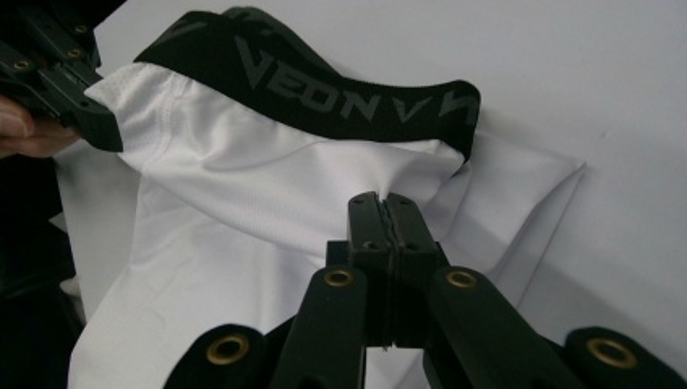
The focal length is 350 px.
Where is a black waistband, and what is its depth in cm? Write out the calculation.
Position in the image: (213, 47)
Edges: (157, 39), (473, 132)
Span in pixels = sqrt((473 - 157)**2 + (132 - 39)**2) = 329 px
True span ~ 13.1 cm
Depth = focal length * true span / span in pixels = 350 * 13.1 / 329 = 13.9 cm
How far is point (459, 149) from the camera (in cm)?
13.5
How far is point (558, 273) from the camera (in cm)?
12.5
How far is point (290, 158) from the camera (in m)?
0.136
